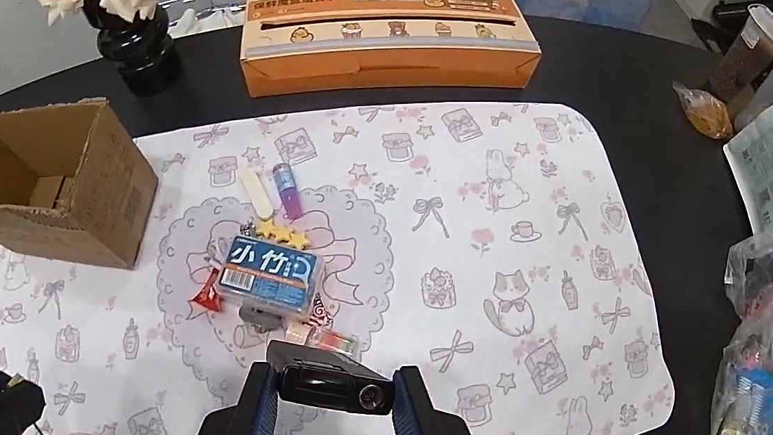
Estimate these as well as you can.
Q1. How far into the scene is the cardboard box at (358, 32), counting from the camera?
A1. 0.416 metres.

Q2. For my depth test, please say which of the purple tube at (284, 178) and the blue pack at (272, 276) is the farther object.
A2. The purple tube.

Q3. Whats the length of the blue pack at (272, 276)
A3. 0.081 metres.

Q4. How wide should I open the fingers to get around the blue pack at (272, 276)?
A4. 0.056 metres.

